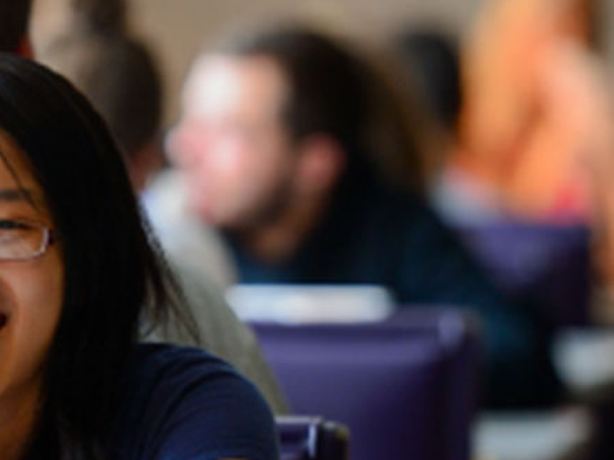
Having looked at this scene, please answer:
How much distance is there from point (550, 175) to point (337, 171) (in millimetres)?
4135

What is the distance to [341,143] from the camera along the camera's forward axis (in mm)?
6625

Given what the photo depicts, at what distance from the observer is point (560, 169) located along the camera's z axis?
421 inches

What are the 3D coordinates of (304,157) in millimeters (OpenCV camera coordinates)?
(-5, -127, 6605)

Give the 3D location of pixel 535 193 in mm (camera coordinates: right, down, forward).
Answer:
(643, -103, 10671)

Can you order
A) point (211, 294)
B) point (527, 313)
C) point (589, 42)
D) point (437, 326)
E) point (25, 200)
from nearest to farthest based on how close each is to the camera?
point (25, 200) < point (211, 294) < point (437, 326) < point (527, 313) < point (589, 42)

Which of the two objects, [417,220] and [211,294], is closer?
[211,294]

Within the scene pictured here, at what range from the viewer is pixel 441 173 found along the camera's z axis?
31.4 ft

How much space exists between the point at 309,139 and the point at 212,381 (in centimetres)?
362

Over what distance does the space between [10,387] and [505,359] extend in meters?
3.45

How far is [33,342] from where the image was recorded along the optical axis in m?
2.98

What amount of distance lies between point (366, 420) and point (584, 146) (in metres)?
5.57

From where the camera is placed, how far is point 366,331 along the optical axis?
4.88 m

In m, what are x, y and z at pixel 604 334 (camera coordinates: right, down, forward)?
(0.71, 0.25, 9.08)

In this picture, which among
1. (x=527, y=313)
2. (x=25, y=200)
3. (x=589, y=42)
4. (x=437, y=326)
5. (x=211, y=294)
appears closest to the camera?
(x=25, y=200)

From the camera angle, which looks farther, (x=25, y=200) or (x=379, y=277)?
(x=379, y=277)

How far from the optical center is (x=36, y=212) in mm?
2931

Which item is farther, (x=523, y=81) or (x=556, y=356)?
(x=523, y=81)

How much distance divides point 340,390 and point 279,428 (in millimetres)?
1565

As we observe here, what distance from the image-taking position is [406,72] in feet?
29.2

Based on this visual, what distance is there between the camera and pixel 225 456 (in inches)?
113

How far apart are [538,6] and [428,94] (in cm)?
68

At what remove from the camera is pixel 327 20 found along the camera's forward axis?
7711mm
